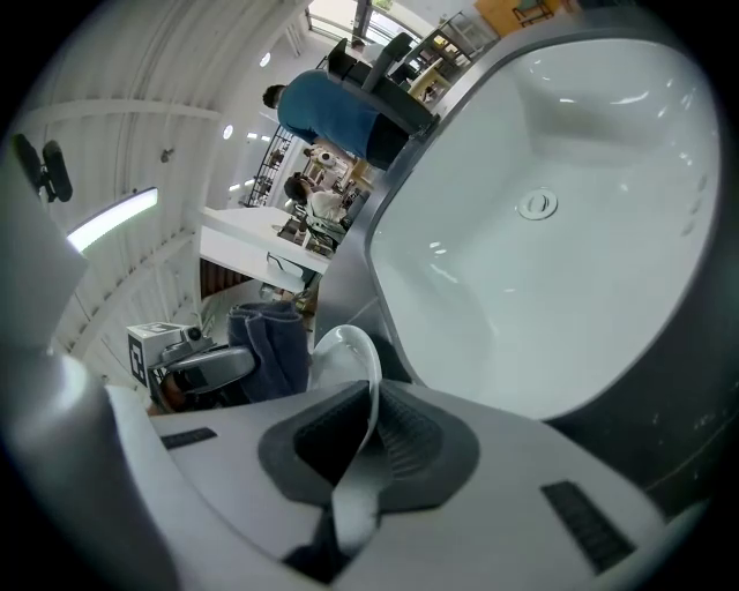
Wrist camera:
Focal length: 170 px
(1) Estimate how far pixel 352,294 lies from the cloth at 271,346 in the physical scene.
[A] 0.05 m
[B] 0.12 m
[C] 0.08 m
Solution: [B] 0.12 m
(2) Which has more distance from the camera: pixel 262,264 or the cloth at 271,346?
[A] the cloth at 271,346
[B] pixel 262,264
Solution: [B] pixel 262,264
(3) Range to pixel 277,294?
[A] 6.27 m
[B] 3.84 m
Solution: [B] 3.84 m
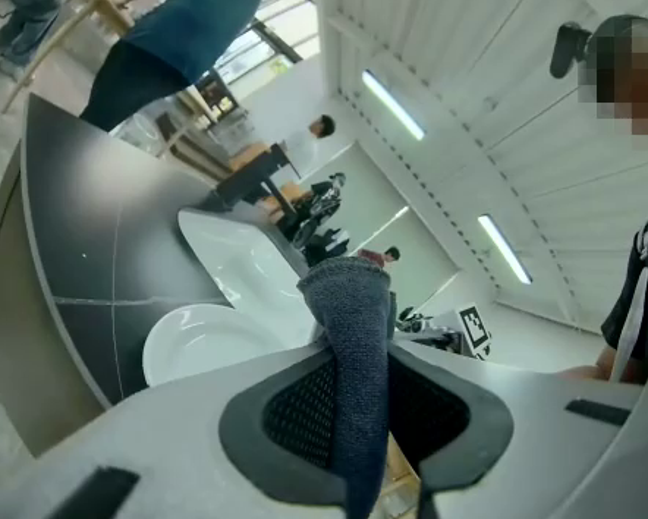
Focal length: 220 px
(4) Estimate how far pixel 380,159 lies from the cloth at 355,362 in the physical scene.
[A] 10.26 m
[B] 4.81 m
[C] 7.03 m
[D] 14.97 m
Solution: [B] 4.81 m
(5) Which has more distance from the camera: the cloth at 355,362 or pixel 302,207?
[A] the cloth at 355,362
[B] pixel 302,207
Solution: [B] pixel 302,207
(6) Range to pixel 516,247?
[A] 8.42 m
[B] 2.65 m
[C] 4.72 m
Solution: [B] 2.65 m
